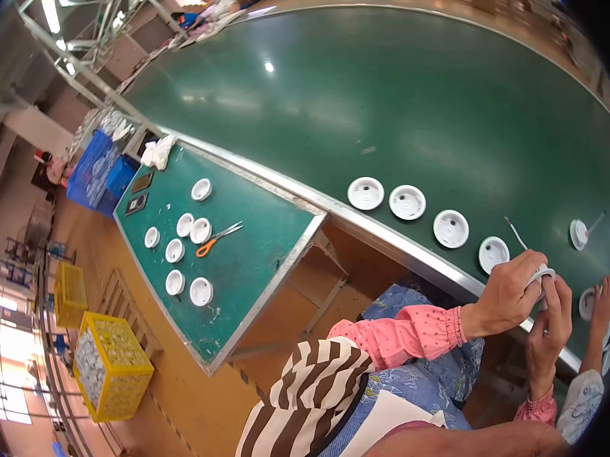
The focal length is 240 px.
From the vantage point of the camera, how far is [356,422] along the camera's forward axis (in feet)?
0.510

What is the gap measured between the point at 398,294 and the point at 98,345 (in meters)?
1.745

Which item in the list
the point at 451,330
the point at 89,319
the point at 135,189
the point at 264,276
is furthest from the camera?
the point at 89,319

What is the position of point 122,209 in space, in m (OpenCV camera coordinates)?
(-0.841, -0.095, 0.845)

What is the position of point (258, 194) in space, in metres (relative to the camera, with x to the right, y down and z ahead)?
(-0.120, -0.090, 0.601)

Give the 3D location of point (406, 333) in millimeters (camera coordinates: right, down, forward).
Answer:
(150, 150, 293)

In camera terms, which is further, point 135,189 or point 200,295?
point 135,189

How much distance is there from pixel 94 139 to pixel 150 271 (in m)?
2.308

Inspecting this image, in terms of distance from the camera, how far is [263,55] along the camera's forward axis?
197.98 inches

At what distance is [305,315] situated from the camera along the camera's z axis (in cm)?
109.6

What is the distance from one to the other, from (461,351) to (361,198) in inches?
17.61

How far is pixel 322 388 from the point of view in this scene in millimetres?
189

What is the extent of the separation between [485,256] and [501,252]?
0.131 feet

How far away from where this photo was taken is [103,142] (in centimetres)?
159.7

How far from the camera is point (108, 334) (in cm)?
113.7

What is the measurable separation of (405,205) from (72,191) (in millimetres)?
2708

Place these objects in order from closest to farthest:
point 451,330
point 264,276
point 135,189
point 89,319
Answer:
point 451,330
point 264,276
point 135,189
point 89,319

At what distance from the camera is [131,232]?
772 mm

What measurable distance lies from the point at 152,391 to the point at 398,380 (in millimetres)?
2090

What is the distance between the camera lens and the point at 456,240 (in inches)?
15.26

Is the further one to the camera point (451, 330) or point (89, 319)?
point (89, 319)

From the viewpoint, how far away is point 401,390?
20.8 cm
